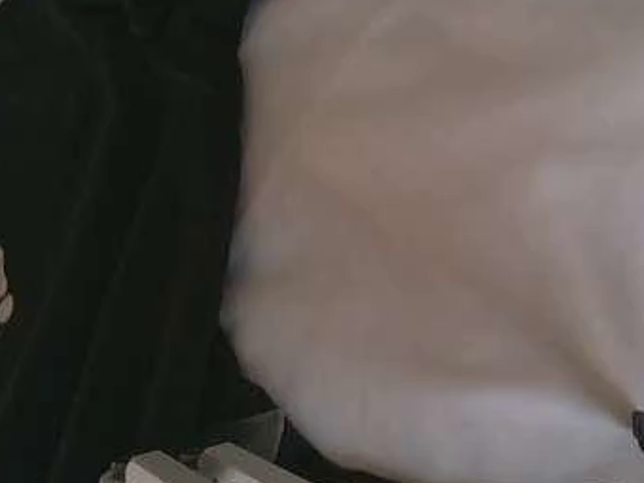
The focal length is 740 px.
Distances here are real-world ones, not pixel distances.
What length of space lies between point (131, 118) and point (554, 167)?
20.7 cm

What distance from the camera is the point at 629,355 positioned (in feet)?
0.673

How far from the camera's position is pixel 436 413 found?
0.231m

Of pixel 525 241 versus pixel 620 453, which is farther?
pixel 525 241

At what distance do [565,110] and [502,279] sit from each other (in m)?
0.058

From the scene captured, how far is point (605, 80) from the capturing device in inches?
8.86

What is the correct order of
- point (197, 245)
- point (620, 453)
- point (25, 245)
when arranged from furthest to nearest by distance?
point (25, 245), point (197, 245), point (620, 453)

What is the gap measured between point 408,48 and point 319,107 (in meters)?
0.044

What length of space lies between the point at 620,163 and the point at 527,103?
1.52 inches

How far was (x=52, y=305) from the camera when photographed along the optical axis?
0.352 metres

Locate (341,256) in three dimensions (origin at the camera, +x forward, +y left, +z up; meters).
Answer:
(0.271, -0.008, -0.006)

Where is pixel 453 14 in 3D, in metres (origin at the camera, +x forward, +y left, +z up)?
(0.267, -0.048, 0.083)

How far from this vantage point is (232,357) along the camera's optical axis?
0.286 meters

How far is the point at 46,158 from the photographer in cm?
40.4

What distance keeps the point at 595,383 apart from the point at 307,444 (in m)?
0.101

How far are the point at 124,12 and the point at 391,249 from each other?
20.0 cm

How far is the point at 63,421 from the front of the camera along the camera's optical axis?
0.337 m

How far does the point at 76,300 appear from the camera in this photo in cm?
34.8

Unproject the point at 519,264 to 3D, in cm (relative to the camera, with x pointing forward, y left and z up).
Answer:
(22.9, -6.3, -0.7)

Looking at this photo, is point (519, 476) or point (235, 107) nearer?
point (519, 476)

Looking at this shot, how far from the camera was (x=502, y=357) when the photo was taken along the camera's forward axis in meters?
0.224

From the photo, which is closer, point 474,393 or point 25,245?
point 474,393

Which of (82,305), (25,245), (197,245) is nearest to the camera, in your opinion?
(197,245)
